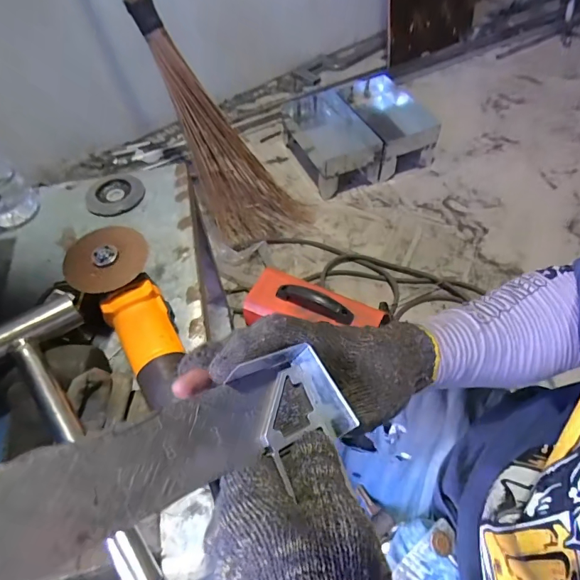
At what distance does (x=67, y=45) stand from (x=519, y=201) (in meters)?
1.60

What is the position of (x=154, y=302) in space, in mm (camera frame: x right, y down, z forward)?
(-158, 15, 482)

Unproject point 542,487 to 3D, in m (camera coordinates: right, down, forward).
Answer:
(0.166, 0.130, 0.266)

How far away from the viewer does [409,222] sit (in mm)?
1370

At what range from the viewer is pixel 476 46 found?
2.10m

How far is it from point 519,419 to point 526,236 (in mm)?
1056

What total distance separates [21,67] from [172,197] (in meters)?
1.24

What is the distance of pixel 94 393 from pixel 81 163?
1.41m

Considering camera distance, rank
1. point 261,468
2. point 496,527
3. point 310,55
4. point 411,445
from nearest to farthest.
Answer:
point 261,468
point 496,527
point 411,445
point 310,55

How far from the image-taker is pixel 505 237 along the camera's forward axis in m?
1.28

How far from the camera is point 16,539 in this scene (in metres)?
0.15

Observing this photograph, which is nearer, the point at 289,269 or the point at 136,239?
the point at 136,239

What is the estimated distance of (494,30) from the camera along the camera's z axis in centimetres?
226.4

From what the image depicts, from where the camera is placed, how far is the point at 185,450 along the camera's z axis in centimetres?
20.4

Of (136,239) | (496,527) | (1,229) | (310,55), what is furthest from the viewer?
(310,55)

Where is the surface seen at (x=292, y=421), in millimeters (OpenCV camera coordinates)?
(1, 79, 248)

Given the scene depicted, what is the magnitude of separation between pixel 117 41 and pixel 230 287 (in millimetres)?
923

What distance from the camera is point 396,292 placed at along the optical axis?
1.20 metres

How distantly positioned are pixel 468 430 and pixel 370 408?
0.678ft

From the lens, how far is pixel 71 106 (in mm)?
1582

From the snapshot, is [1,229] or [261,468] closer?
[261,468]

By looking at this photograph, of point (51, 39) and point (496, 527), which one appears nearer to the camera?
point (496, 527)

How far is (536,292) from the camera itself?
356 millimetres
